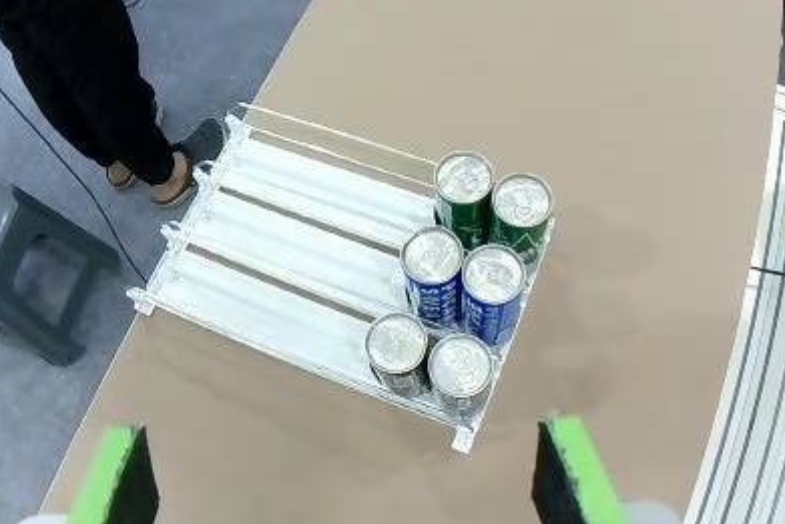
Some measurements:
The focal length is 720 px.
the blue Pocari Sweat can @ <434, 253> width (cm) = 4
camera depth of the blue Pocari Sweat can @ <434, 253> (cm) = 59
